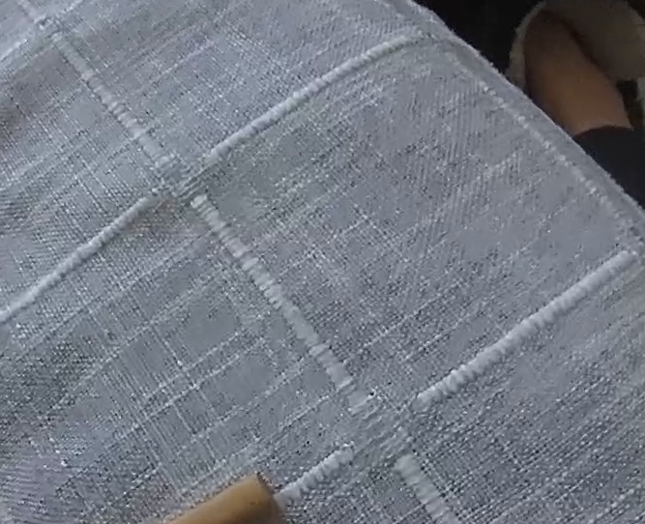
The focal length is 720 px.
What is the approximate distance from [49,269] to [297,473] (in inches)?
2.78

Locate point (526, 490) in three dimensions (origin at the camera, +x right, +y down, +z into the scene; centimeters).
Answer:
(3.7, 3.8, 12.0)

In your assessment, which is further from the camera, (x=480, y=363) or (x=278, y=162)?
(x=278, y=162)

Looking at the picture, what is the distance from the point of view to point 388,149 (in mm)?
150

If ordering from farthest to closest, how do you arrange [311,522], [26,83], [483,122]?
1. [26,83]
2. [483,122]
3. [311,522]

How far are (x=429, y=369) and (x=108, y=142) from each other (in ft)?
0.291

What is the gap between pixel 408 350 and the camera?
0.133m

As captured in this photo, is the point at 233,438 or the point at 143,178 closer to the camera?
the point at 233,438

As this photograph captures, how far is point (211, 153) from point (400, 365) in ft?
0.202

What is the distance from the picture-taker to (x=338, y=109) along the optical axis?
15.5 cm

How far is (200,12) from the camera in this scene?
0.174m

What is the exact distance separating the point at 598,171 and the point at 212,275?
0.088 meters

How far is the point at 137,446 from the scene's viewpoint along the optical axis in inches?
5.18

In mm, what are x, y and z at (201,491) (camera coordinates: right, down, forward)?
(-22, 42, 126)

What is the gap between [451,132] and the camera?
151mm

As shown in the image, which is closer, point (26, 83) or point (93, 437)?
point (93, 437)

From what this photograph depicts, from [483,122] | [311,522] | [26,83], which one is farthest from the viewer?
[26,83]

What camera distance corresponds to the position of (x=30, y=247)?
0.153 meters

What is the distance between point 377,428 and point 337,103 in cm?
7.0

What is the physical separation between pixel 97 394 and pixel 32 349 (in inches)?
0.76

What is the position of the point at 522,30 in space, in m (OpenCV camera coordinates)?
(0.112, -0.127, 0.370)

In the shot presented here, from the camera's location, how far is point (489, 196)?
144 mm

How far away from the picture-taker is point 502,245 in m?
0.140
